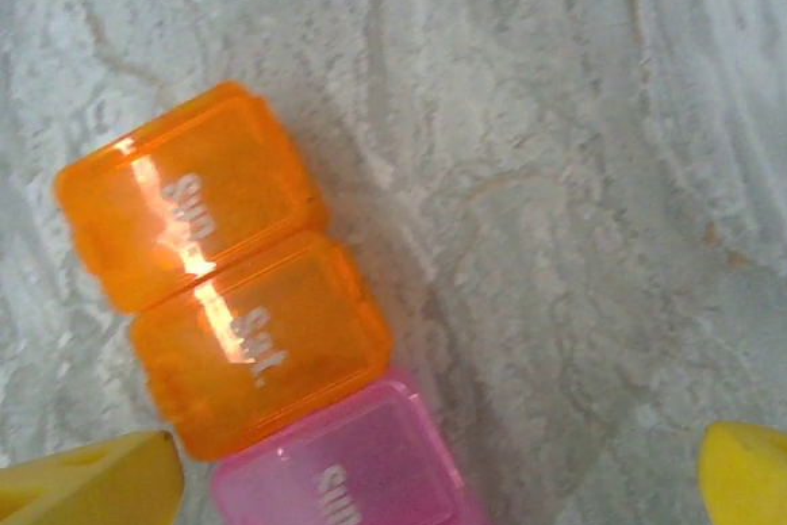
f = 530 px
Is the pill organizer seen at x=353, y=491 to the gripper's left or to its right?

Easy: left.

